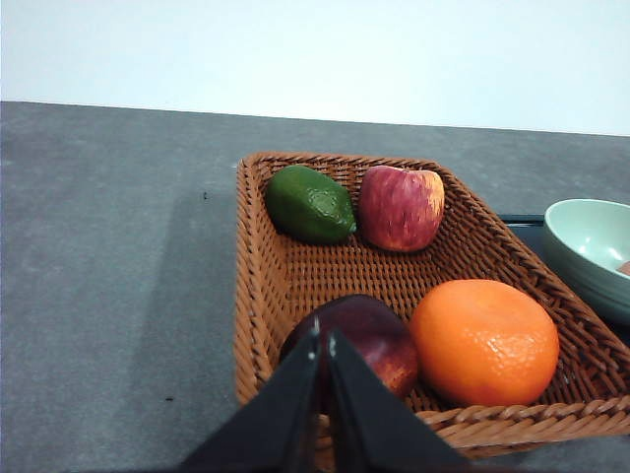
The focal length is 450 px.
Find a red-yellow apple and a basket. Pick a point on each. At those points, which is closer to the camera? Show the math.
Red-yellow apple: at (401, 207), depth ≈ 34.1 cm
Basket: at (254, 297), depth ≈ 22.7 cm
Depths: 22.7 < 34.1
Closer to the camera: basket
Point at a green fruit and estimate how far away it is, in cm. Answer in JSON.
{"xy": [310, 204], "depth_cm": 34.9}
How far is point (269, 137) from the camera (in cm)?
62.7
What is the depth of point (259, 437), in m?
0.08
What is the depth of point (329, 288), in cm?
32.9
